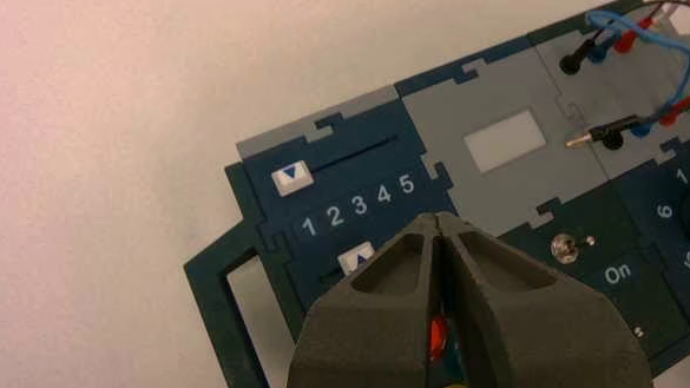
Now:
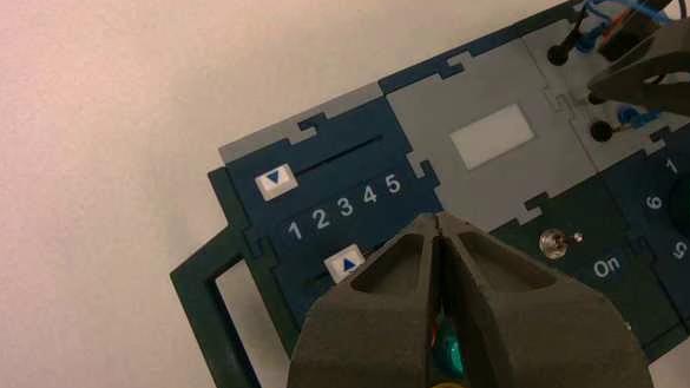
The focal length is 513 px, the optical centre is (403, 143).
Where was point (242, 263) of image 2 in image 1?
[256, 258]
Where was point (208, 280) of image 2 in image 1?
[220, 275]
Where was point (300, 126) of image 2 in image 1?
[316, 125]
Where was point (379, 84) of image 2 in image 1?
[395, 87]
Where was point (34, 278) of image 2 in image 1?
[41, 276]
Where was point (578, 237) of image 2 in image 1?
[590, 242]
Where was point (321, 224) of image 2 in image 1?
[335, 221]
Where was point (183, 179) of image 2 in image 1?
[195, 180]
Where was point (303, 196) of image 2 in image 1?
[319, 193]
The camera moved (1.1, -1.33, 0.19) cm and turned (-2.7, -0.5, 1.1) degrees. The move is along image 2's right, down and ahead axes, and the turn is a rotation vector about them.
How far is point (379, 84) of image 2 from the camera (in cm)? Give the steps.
Match in image 1: (395, 87)
Lens distortion: small
With the camera's turn undone = (395, 87) rotated by (2.7, 0.5, -1.1) degrees = (398, 63)
Parallax in y = 63 − 84 = -21 px
Pixels from centre = 63 − 143 = -80 px
Depth = (focal length × move down − pixels from centre × move ahead) / parallax = (513 × (-1.33) − (-80) × 0.19) / (-21) = (-682.29 − (-15.2)) / (-21) = -667.09 / (-21) = 31.8 cm
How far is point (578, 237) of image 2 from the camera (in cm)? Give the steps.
Match in image 1: (590, 242)
Lens distortion: small
With the camera's turn undone = (590, 242) rotated by (2.7, 0.5, -1.1) degrees = (595, 214)
Parallax in y = 214 − 237 = -23 px
Pixels from centre = 214 − 143 = 71 px
Depth = (focal length × move down − pixels from centre × move ahead) / parallax = (513 × (-1.33) − 71 × 0.19) / (-23) = (-682.29 − 13.49) / (-23) = -695.78 / (-23) = 30.3 cm
